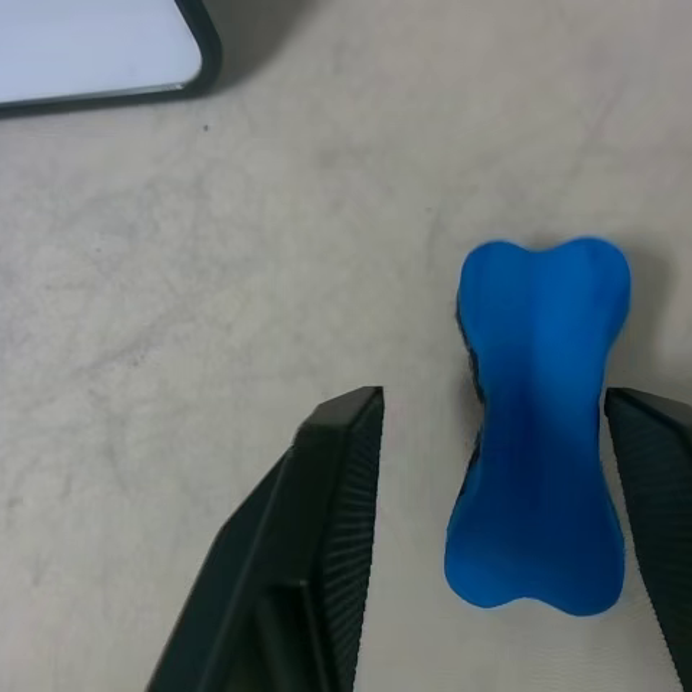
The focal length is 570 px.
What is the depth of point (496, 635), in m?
0.106
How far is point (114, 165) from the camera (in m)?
0.148
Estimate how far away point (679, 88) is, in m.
0.130
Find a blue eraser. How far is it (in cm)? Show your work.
Position in the image: (532, 526)
Opposite edges: (533, 598), (542, 252)
Size in the image = √((542 - 533)² + (598 - 252)²) = 346 px
Real size ≈ 6.4 cm
Distance = focal length · real size / size in the image = 570 · 6.4 / 346 = 10.5 cm
